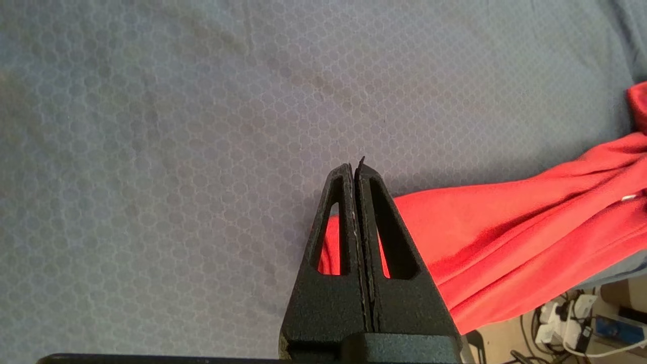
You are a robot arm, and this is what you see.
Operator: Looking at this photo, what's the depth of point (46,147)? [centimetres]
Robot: Approximately 14.5 centimetres
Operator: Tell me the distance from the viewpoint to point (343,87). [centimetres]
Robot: Approximately 19.8 centimetres
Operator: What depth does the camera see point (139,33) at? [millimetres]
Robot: Approximately 154 millimetres
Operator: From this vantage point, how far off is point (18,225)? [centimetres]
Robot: Approximately 14.5 centimetres
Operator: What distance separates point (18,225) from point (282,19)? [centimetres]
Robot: Approximately 16.1 centimetres
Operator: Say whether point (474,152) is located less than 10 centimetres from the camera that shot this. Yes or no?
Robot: No
